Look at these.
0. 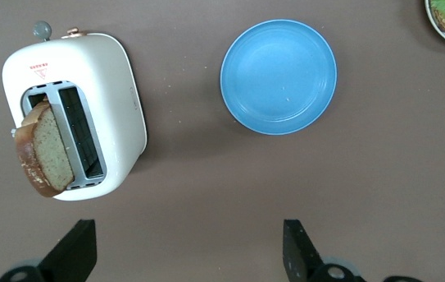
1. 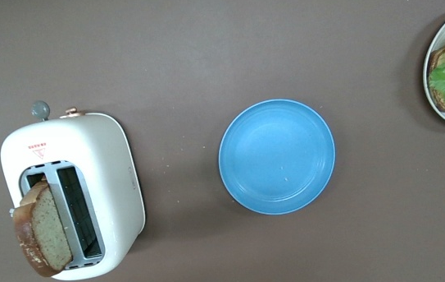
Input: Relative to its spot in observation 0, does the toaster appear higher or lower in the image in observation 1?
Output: Lower.
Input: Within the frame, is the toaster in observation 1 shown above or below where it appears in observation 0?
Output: Below.
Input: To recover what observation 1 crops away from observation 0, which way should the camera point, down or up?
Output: Down.
